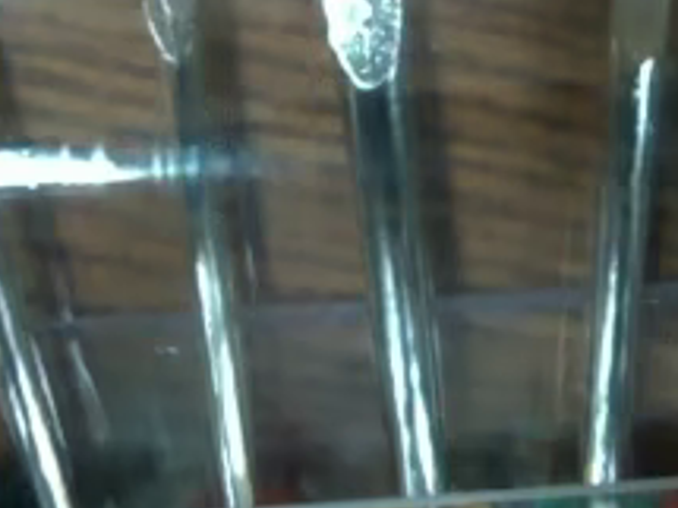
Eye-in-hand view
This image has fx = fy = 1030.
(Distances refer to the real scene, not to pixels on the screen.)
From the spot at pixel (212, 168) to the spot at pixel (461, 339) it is 2.5 centimeters.
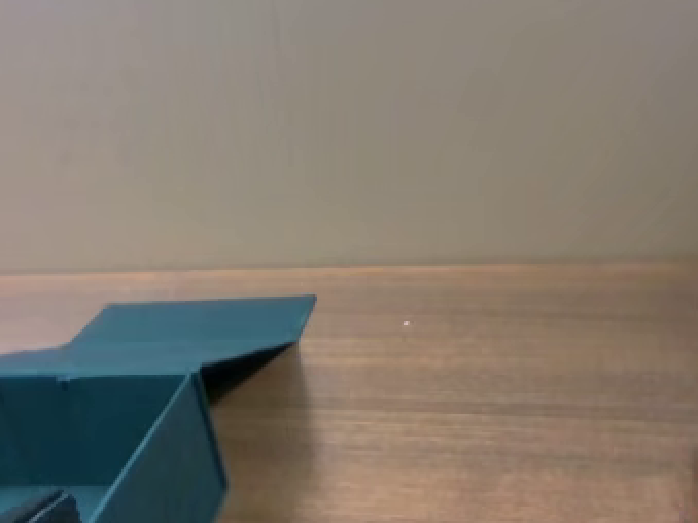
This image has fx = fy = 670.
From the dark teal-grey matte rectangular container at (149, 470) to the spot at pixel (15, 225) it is 51.0 centimeters.
